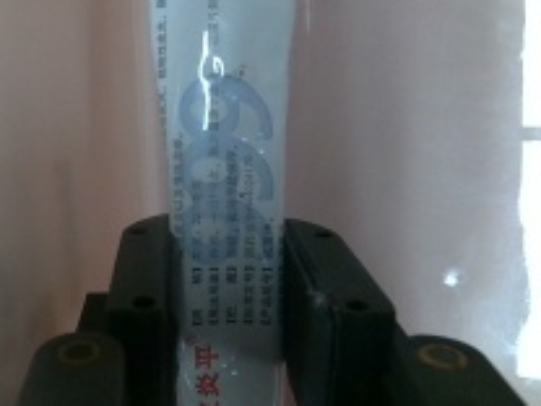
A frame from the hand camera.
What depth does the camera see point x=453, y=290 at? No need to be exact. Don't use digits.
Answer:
One hundred twenty-eight millimetres
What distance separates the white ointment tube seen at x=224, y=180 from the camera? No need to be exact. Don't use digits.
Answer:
Ninety-one millimetres
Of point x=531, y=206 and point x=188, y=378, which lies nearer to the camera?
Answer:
Point x=188, y=378
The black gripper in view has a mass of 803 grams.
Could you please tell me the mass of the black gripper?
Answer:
The black gripper has a mass of 803 grams.
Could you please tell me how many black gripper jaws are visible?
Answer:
There are two black gripper jaws visible.
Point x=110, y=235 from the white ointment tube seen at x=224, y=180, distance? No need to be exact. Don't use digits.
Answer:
Fifty-nine millimetres
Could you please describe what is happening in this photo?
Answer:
A black gripper is holding a slim white item, which looks like a tube or packet, upright between its jaws. The item is printed with dark Chinese text, pale blue shapes and some red characters near the bottom. The background is a pale, pinkish surface with a bright area along the right edge.
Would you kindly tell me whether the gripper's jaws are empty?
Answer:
No, the jaws are holding a white printed item.
